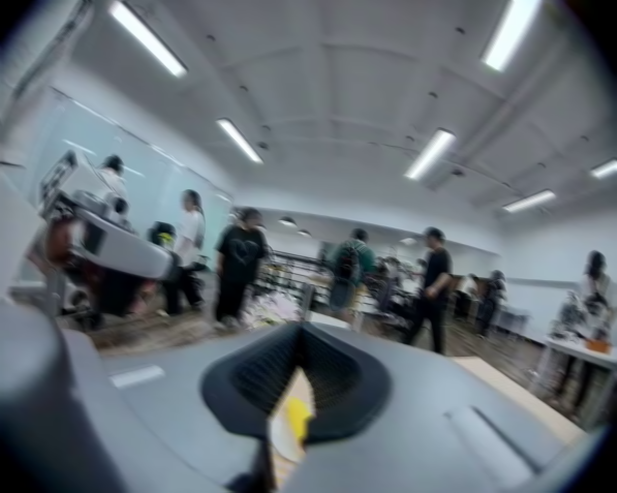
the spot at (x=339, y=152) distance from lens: 3.37 m
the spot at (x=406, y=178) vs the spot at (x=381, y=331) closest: the spot at (x=381, y=331)
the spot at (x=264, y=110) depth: 2.39 m
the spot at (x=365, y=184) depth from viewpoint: 3.62 m
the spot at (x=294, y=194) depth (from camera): 3.84 m
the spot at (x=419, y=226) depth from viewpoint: 3.38 m
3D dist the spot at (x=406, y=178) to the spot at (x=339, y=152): 1.86 m
